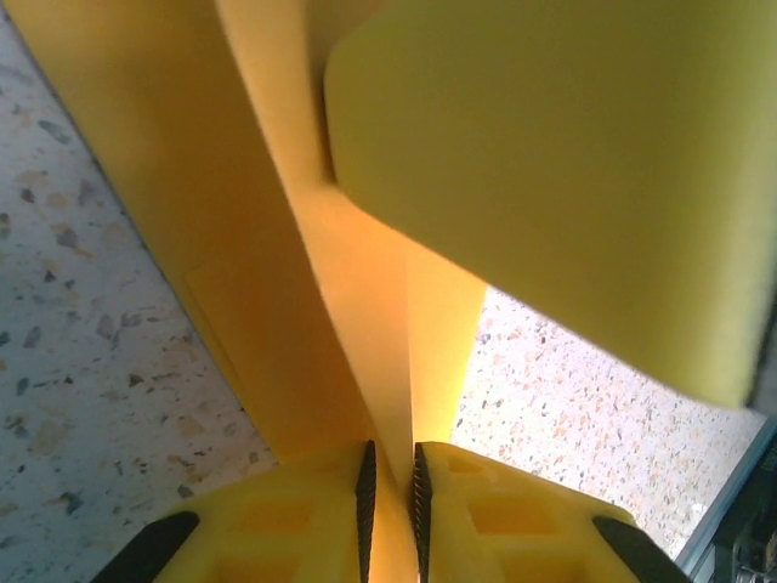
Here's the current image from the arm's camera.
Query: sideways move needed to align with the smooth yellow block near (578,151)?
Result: 1.1 centimetres to the right
